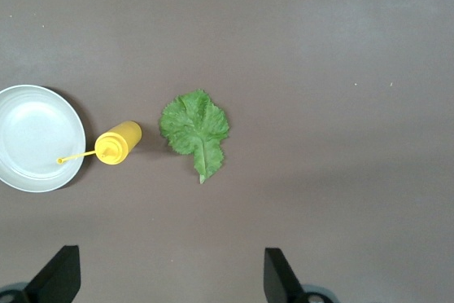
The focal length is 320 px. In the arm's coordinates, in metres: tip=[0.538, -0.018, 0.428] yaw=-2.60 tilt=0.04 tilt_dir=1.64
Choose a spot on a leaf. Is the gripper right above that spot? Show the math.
Leaf: pixel (194, 126)
Where the gripper would land: (191, 139)
Offset right in the picture ~ 0.006 m
Offset up in the picture ~ 0.022 m
Picture right, in the arm's axes = (cos(yaw), sin(yaw)) = (cos(-2.60), sin(-2.60)) = (-0.857, -0.516)
Picture up, in the arm's axes = (-sin(yaw), cos(yaw)) = (0.516, -0.857)
Move = offset right * picture right + offset up * picture up = 0.006 * (-0.857, -0.516) + 0.022 * (0.516, -0.857) = (0.006, -0.022) m
Goal = tip + move = (0.538, -0.018) + (0.006, -0.022) = (0.544, -0.040) m
Distance to move = sqrt(0.006**2 + (-0.022)**2) = 0.023 m
Lined up (within 0.02 m)? 0.023 >= 0.02, so no
